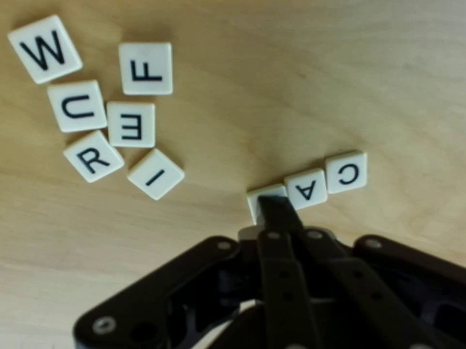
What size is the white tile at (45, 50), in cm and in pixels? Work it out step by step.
Physical size ~ 1.9 cm
Edge pixels: (22, 62), (70, 38)
Size in pixels = sqrt((70 - 22)**2 + (62 - 38)**2) = 54 px
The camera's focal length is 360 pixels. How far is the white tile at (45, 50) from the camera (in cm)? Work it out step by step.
Depth = focal length * physical size / size in pixels = 360 * 1.9 / 54 = 12.7 cm
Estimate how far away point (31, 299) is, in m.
0.195
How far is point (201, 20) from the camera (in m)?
0.128
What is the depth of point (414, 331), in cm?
7.4
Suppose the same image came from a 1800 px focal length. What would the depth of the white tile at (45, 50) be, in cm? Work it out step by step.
Depth = focal length * physical size / size in pixels = 1800 * 1.9 / 54 = 63.3 cm
